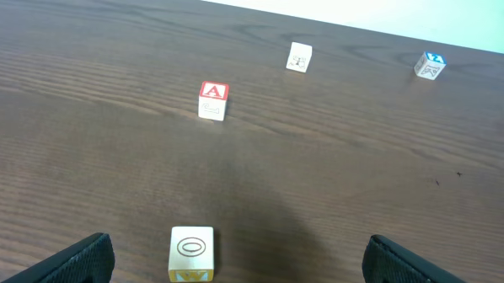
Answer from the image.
Prompt: Report fingertip-to-pale block at (300, 54) range.
[a] 356mm
[b] 84mm
[c] 173mm
[d] 41mm
Response: [a] 356mm

